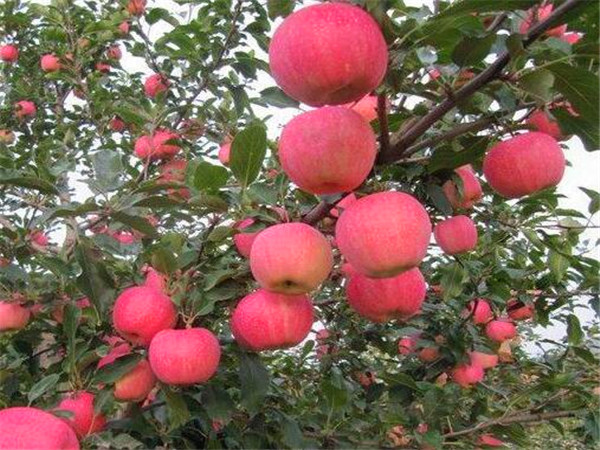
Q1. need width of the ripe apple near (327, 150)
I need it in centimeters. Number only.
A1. 8.2

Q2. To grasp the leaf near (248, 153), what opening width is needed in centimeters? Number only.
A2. 3.5

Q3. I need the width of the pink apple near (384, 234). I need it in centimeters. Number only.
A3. 8.3

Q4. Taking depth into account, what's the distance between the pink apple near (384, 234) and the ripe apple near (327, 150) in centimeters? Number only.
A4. 9.0

